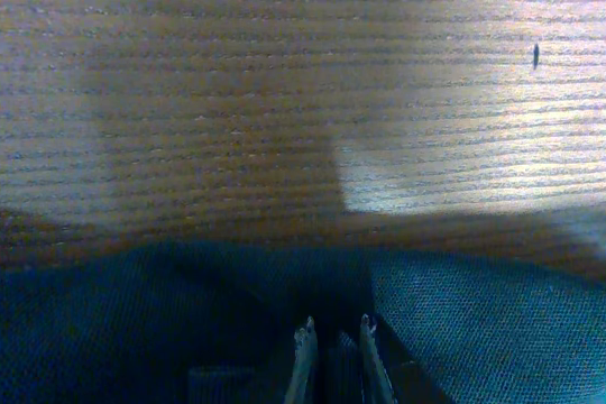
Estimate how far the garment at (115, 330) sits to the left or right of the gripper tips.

left 51 mm

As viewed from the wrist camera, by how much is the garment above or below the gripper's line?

up 8 mm

